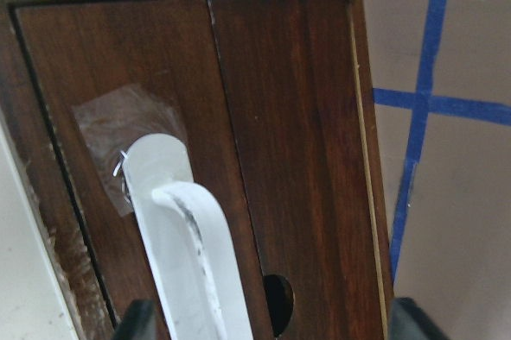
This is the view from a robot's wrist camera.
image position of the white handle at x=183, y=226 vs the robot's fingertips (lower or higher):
higher
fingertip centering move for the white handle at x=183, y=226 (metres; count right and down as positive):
[-0.036, -0.027]
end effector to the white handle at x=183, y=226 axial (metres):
0.014
